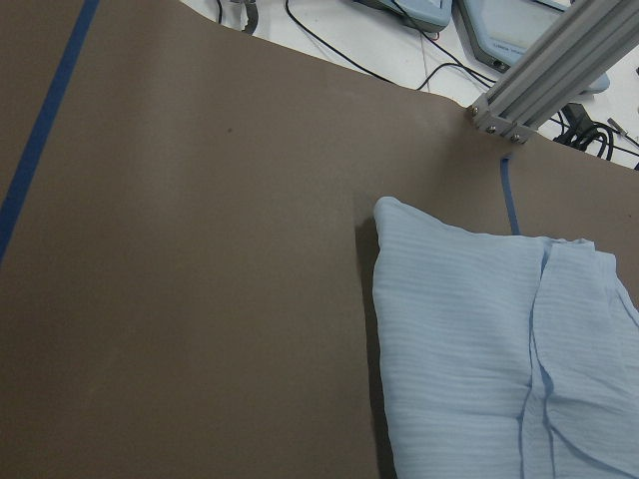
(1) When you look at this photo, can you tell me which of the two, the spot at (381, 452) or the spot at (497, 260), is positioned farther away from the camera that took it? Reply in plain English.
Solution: The spot at (497, 260) lies farther out.
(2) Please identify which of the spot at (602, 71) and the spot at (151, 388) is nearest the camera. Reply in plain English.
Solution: The spot at (151, 388) is nearer the lens.
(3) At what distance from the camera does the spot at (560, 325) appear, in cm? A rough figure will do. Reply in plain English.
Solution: Somewhere near 40cm.
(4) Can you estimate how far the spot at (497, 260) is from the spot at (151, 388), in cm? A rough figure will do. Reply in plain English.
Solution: 30cm or so.
